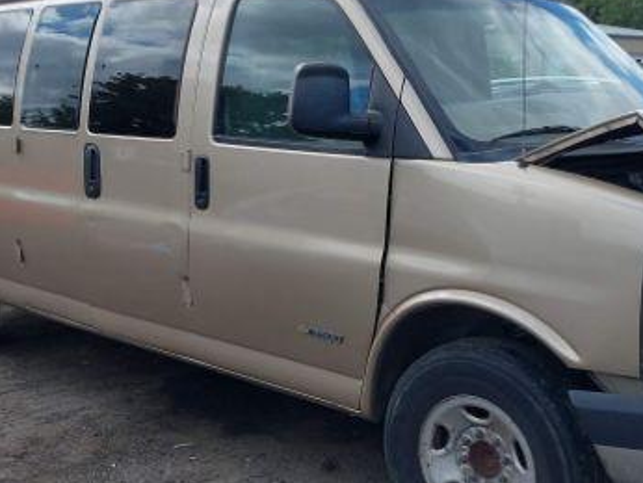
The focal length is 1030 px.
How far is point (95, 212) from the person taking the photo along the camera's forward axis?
5202 mm

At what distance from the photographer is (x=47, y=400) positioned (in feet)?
19.4

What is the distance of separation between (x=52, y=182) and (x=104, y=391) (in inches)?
50.8

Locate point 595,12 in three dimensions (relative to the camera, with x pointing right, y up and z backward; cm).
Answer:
(1747, 1464, -6469)

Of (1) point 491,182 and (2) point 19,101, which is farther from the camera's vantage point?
(2) point 19,101

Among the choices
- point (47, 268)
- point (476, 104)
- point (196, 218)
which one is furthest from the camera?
point (47, 268)

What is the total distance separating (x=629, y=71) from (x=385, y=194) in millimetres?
1642

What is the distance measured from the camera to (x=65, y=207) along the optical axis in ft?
17.8

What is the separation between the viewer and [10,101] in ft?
19.4

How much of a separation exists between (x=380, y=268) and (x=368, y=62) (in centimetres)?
80

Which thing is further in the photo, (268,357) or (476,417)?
(268,357)

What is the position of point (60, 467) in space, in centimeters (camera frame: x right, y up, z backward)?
(-122, -106, -491)

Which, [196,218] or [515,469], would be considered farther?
[196,218]

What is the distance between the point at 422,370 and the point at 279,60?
4.87 feet

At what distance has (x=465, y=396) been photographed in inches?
141

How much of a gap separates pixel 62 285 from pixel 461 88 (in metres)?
2.67

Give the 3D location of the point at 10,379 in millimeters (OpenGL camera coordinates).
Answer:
(-1872, -835, -6320)

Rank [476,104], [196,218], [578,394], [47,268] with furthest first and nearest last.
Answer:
[47,268]
[196,218]
[476,104]
[578,394]

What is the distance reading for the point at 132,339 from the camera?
5181 millimetres

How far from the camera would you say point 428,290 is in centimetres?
370

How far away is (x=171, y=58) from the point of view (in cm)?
477

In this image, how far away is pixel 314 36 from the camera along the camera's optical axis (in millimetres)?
4204

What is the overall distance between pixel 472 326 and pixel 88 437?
240 centimetres
